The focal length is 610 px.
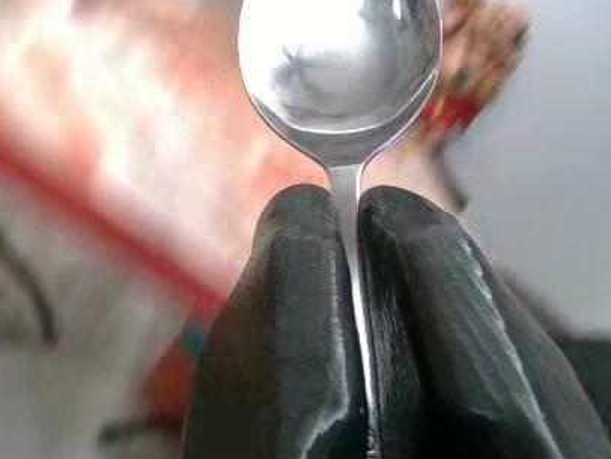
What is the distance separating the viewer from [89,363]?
0.930m

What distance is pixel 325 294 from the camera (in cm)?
6.5

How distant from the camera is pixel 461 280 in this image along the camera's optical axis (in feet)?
0.225

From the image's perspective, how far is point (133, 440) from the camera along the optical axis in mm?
911

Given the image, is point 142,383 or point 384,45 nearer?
point 384,45

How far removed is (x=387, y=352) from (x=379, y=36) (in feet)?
0.258

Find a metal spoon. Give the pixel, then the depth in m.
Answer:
(339, 38), 0.126 m

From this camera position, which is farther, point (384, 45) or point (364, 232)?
point (384, 45)

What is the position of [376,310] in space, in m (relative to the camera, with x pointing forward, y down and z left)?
(0.076, 0.010, -0.008)

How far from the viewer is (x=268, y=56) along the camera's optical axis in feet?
0.406

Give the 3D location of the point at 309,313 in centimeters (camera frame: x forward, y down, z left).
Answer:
(6.2, 0.8, 0.0)

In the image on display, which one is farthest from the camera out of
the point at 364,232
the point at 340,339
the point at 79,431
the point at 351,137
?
the point at 79,431

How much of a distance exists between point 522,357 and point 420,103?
0.074 meters

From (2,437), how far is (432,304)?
91.1cm

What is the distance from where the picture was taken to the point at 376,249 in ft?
0.260

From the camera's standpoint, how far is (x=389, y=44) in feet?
0.418

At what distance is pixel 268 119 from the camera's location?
12.4 cm

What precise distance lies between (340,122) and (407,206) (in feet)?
0.141
